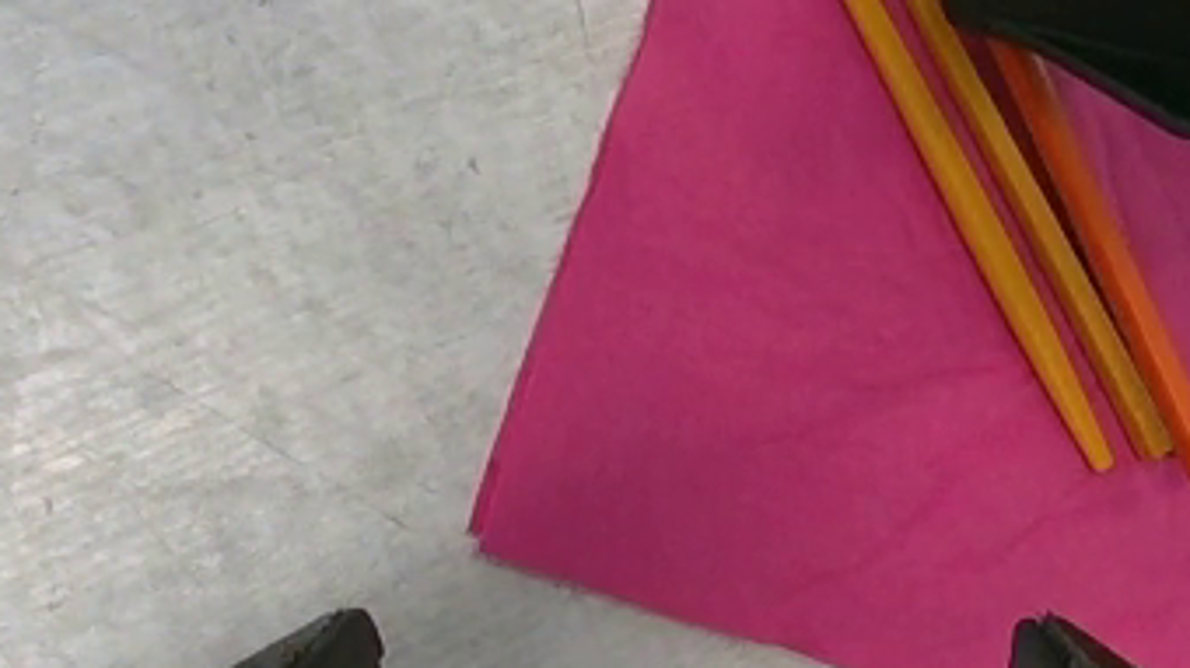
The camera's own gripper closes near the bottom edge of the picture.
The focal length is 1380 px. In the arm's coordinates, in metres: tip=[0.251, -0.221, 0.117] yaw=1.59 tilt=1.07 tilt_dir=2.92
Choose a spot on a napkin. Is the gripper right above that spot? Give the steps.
Napkin: at (778, 435)
Where the gripper would land: (493, 648)
Error right in the picture ≈ 0.053 m
Error up in the picture ≈ 0.041 m
Picture right, in the arm's axes = (cos(yaw), sin(yaw)) = (cos(1.59), sin(1.59)) = (-0.019, 1.000)
Picture up, in the arm's axes = (-sin(yaw), cos(yaw)) = (-1.000, -0.019)
Move = error right × picture right + error up × picture up = 0.053 × (-0.019, 1.000) + 0.041 × (-1.000, -0.019) = (-0.042, 0.052) m
New position = tip + move = (0.251, -0.221) + (-0.042, 0.052) = (0.209, -0.169) m
Length of the move = √((-0.042)² + 0.052²) = 0.067 m
Lined up (within 0.02 m)? 0.067 ≥ 0.02, so no
